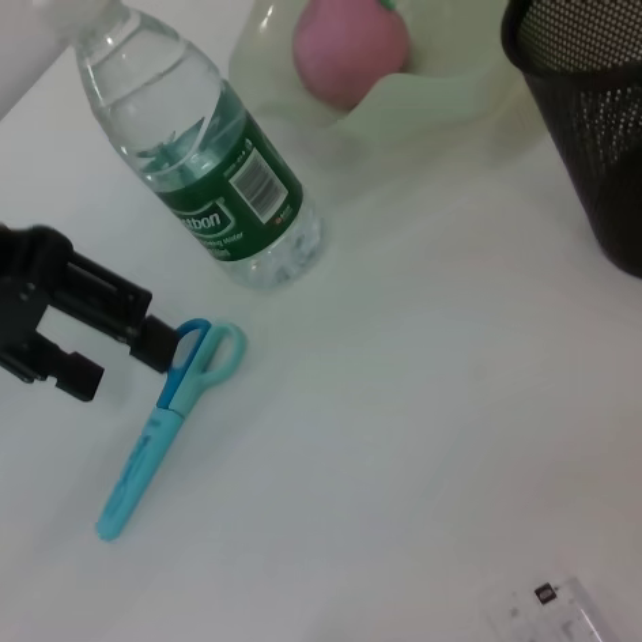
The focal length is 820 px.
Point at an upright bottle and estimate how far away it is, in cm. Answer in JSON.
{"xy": [204, 159], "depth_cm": 36.6}
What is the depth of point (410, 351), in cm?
35.2
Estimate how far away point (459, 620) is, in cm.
27.3
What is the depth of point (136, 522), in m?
0.387
